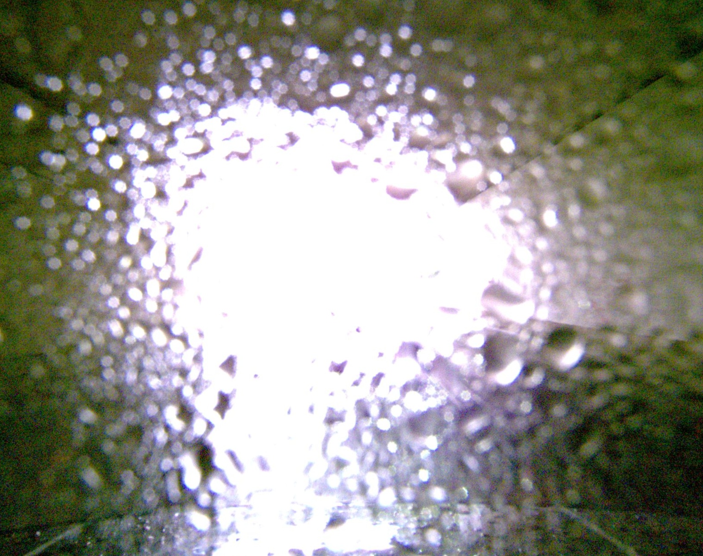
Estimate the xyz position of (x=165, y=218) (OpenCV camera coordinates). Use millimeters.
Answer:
(-6844, -2161, 15290)

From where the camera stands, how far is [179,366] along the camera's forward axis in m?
8.30

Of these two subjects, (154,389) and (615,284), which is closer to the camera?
(154,389)

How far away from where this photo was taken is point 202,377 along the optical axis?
7.27 meters

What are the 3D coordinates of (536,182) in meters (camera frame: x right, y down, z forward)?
(7.12, -3.65, 16.48)

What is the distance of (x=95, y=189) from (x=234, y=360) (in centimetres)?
626

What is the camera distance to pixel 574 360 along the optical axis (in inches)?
350

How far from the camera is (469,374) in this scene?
776 centimetres

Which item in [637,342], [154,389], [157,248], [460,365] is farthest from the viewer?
[157,248]

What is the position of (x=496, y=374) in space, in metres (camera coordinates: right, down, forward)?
(2.64, 1.78, 7.68)

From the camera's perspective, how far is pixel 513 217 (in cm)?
1866

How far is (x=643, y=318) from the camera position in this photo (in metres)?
10.5

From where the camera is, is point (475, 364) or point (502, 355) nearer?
point (475, 364)

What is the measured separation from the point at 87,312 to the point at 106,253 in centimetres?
180

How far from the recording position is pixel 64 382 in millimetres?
6857

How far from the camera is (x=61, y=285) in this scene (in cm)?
952

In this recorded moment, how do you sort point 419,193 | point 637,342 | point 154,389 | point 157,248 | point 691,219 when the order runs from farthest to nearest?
point 419,193, point 157,248, point 637,342, point 691,219, point 154,389

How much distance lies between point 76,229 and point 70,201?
0.69 metres

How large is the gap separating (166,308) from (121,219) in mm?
4068

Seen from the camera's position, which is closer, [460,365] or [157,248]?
[460,365]

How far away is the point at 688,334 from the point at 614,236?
136 inches

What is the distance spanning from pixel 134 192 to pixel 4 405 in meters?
8.92

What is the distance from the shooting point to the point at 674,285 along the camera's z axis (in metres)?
9.59
